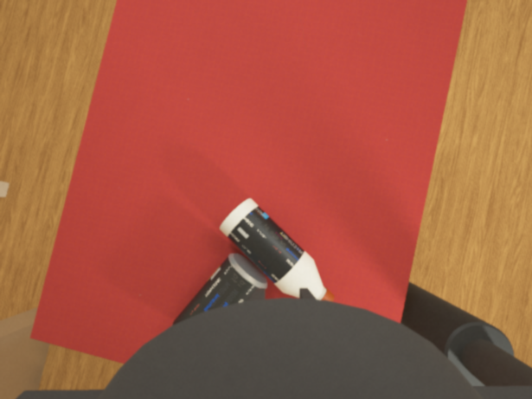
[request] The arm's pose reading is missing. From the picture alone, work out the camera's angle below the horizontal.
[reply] 83 degrees
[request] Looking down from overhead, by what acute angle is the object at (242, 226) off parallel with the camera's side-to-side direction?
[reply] 44 degrees
